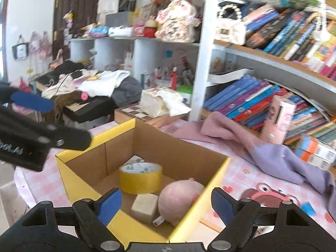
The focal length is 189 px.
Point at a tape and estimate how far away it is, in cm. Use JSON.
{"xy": [141, 177], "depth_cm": 34.9}
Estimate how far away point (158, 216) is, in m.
0.339
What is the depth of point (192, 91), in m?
0.775
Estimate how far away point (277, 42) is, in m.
0.483
